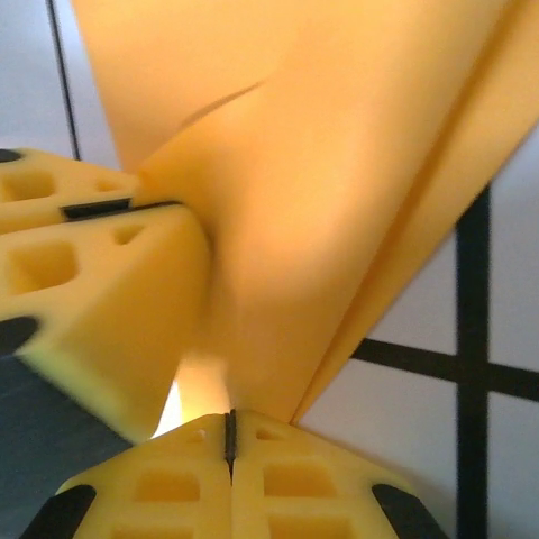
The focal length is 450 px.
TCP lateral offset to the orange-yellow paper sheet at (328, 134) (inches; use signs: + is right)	+0.5
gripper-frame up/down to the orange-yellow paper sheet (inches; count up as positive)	+2.4
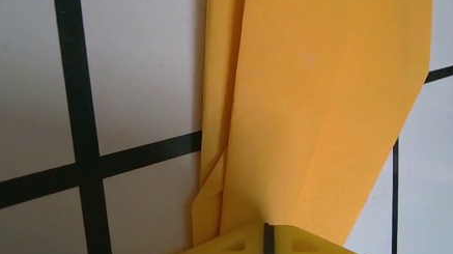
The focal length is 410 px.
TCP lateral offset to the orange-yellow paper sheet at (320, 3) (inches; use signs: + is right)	+0.5
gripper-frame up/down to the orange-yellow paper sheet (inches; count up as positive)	+1.9
